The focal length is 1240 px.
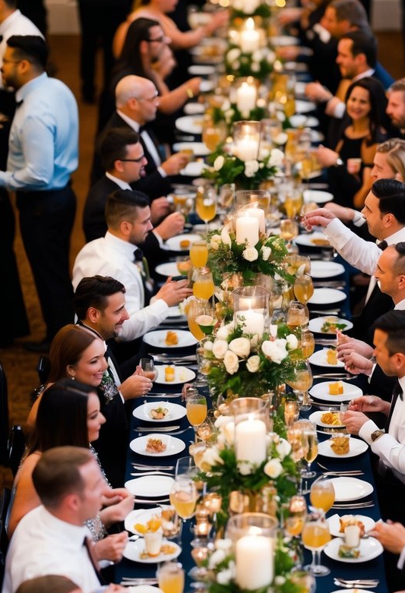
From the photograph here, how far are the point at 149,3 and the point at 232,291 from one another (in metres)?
4.75

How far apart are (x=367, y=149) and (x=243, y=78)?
6.38ft

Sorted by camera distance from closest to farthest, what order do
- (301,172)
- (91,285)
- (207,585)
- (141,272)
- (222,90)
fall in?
(207,585) < (91,285) < (141,272) < (301,172) < (222,90)

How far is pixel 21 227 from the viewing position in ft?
23.9

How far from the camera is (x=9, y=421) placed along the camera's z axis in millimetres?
6711

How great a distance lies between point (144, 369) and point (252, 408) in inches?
46.6

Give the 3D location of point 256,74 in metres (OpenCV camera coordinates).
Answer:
(0.39, -1.60, 8.93)

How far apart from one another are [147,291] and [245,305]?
139cm

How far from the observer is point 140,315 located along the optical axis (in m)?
5.52

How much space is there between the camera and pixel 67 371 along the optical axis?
4.54 meters

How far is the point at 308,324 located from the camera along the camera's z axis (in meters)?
5.52

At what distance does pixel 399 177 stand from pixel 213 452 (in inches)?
107

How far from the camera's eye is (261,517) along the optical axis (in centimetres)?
341

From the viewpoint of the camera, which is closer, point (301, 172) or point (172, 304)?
point (172, 304)

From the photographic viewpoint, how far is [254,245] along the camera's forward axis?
5231 millimetres

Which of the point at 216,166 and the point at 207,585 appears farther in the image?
the point at 216,166

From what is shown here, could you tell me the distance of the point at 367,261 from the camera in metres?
5.96

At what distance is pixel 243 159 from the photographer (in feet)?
21.1

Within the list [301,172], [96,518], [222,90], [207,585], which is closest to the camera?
[207,585]

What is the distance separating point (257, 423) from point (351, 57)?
4.66 meters

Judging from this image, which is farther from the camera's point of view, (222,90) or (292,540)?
(222,90)

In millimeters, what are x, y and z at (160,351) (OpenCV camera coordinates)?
(-185, 246, 5498)

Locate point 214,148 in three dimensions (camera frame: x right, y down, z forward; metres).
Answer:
(0.07, -0.88, 7.40)
